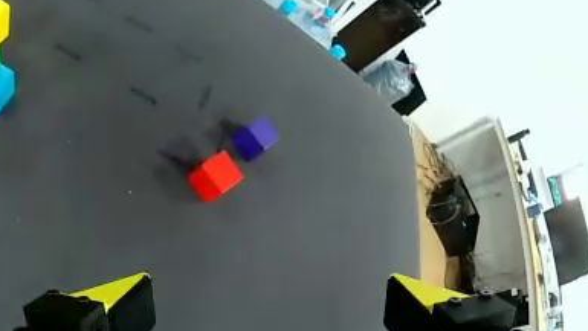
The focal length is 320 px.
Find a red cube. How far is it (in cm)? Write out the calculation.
Location: (219, 173)
Endpoints: (196, 191), (233, 163)
Size in the image = √((233 - 196)² + (191 - 163)²) = 46 px
True size ≈ 4.2 cm
Depth = focal length · true size / size in the image = 320 · 4.2 / 46 = 29.2 cm
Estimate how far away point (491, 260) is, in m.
2.333
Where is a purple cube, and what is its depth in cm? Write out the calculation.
Location: (252, 139)
Endpoints: (237, 150), (272, 126)
Size in the image = √((272 - 237)² + (150 - 126)²) = 42 px
True size ≈ 4.3 cm
Depth = focal length · true size / size in the image = 320 · 4.3 / 42 = 32.8 cm
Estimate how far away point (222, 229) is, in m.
0.283
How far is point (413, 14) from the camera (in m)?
1.537
